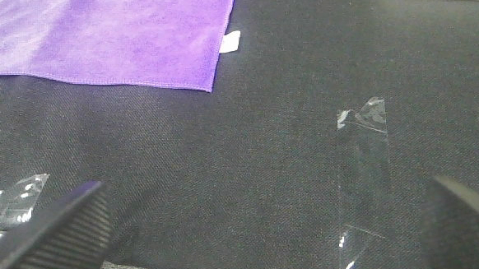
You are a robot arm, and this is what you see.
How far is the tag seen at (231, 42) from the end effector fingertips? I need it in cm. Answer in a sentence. The tag seen at (231, 42) is located 33.2 cm from the end effector's fingertips.
